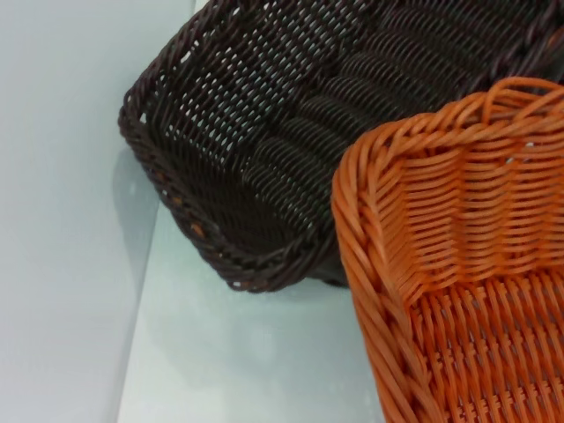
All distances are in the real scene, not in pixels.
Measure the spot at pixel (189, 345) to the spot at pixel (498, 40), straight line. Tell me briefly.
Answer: roughly 27.7 centimeters
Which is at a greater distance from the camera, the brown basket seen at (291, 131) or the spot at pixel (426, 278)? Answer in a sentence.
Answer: I think the brown basket seen at (291, 131).
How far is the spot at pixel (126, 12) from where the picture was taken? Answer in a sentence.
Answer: That's 41.2 centimeters.
